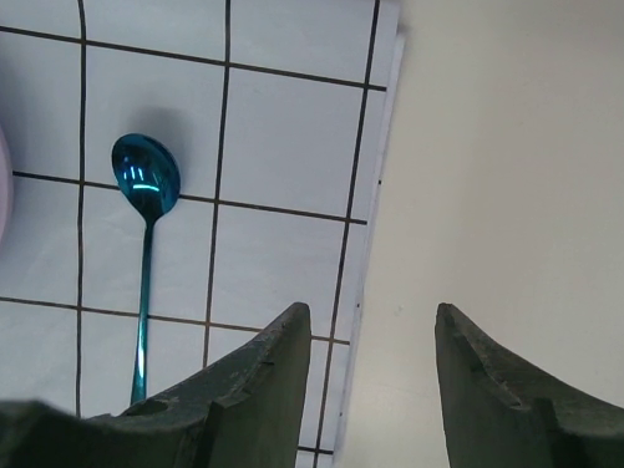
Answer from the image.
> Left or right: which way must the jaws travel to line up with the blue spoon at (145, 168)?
left
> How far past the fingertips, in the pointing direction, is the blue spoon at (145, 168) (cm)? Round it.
13
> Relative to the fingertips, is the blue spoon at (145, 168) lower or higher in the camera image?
higher
